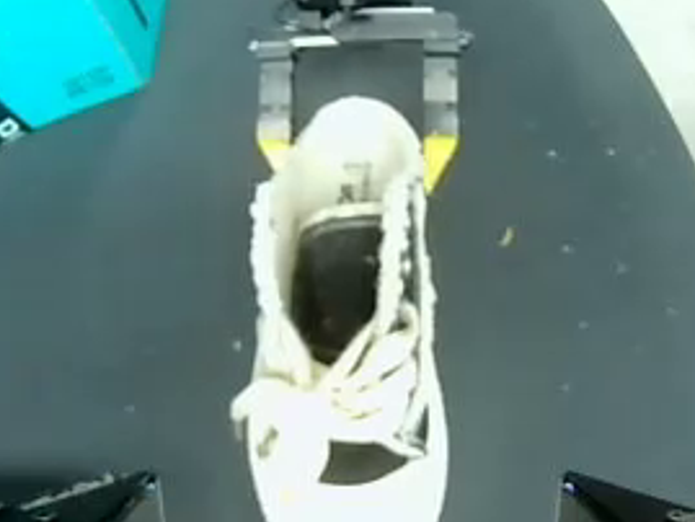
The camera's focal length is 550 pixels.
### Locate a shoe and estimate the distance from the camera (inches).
(344, 357), 9 inches

